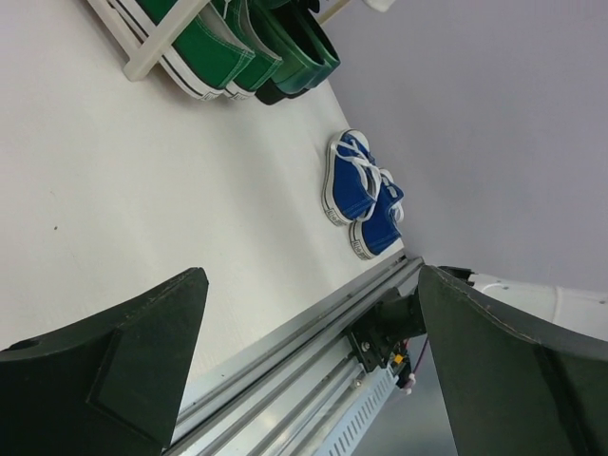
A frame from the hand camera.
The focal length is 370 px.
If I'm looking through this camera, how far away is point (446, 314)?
I'd estimate 4.6 in.

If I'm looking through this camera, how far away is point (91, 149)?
I'd estimate 12.7 in.

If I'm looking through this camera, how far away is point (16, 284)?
I'd estimate 9.6 in.

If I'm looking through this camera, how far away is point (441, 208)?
I'd estimate 31.8 in.

